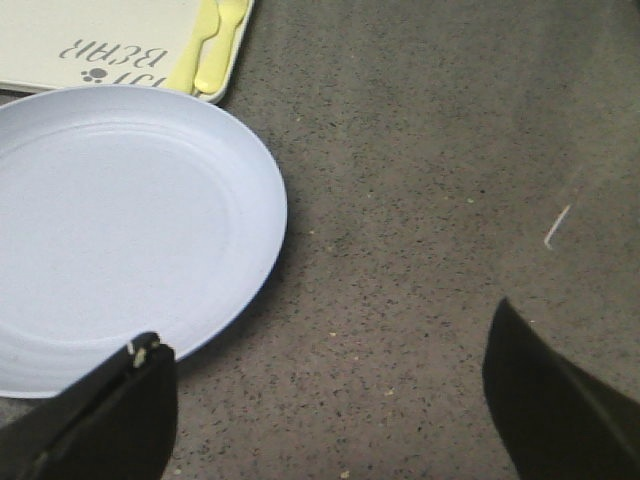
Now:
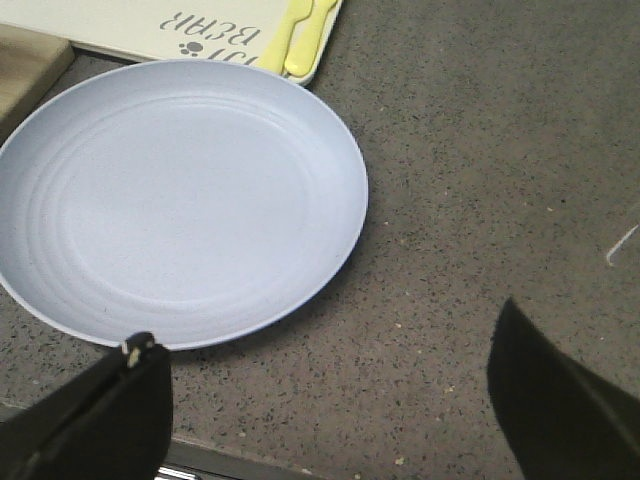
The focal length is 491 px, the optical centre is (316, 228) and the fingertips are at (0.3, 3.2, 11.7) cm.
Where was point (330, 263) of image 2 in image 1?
[255, 279]
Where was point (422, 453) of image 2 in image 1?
[367, 463]
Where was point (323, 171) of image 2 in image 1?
[242, 187]
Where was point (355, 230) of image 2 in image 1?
[277, 243]
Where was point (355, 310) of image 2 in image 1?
[287, 324]
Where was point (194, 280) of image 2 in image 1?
[112, 315]
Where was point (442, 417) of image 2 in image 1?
[385, 422]
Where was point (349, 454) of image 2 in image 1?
[292, 475]
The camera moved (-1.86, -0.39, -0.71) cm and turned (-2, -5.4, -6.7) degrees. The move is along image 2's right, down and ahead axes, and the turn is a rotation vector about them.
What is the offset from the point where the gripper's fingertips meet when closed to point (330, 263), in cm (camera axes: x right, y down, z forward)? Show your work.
Match in image 1: (255, 279)
Lens distortion: small
Corrected for the turn = (255, 279) rotated by (2, 5.4, 6.7) degrees = (297, 257)
Disparity in x = 297 - 330 = -33 px
Pixels from centre = 297 - 316 = -19 px
Depth = (focal length · move right - pixels from centre · move ahead) / disparity = (491 · (-1.86) - (-19) · (-0.71)) / (-33) = (-913.26 - 13.49) / (-33) = -926.75 / (-33) = 28.1 cm
Right of the camera = (x - centre x) · depth / focal length = (330 - 316) · 28.1 / 491 = 0.8 cm
Down from the camera = (y - centre y) · depth / focal length = (263 - 228) · 28.1 / 491 = 2.0 cm
From the fingertips = (right, down, depth) - fingertips = (0.8, 2.0, 28.1) - (0.3, 3.2, 11.7) = (0.5, -1.2, 16.4) cm
Would closing now pinch that exact spot? no
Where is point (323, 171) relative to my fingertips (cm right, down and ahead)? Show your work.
Match in image 1: (242, 187)
Lens distortion: small
Corrected for the turn = (242, 187) rotated by (2, 5.4, 6.7) degrees = (295, 165)
Disparity in x = 295 - 323 = -28 px
Pixels from centre = 295 - 316 = -21 px
Depth = (focal length · move right - pixels from centre · move ahead) / disparity = (491 · (-1.86) - (-21) · (-0.71)) / (-28) = (-913.26 - 14.91) / (-28) = -928.17 / (-28) = 33.1 cm
Right of the camera = (x - centre x) · depth / focal length = (323 - 316) · 33.1 / 491 = 0.5 cm
Down from the camera = (y - centre y) · depth / focal length = (171 - 228) · 33.1 / 491 = -3.8 cm
From the fingertips = (right, down, depth) - fingertips = (0.5, -3.8, 33.1) - (0.3, 3.2, 11.7) = (0.2, -7.0, 21.4) cm
Would closing now pinch that exact spot? no
